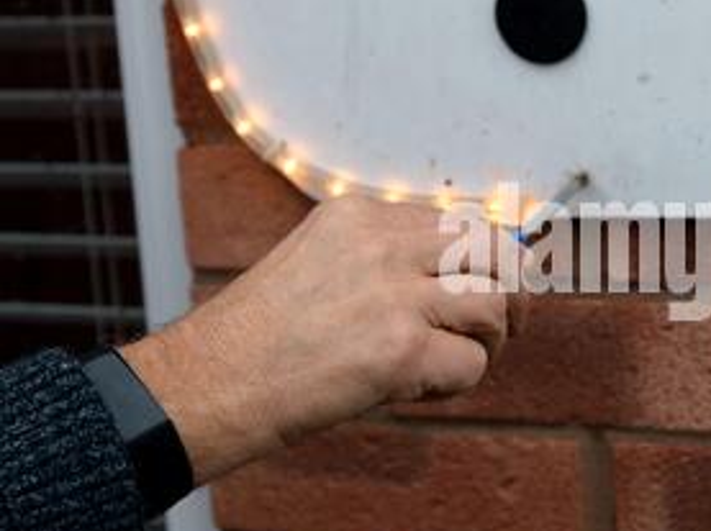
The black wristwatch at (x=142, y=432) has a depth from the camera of 109.4 cm.
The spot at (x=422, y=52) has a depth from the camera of 126.4 cm.
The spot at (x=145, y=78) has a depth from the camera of 137.7 cm.
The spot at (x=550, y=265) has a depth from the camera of 128.2 cm.
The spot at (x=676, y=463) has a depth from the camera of 128.9 cm.
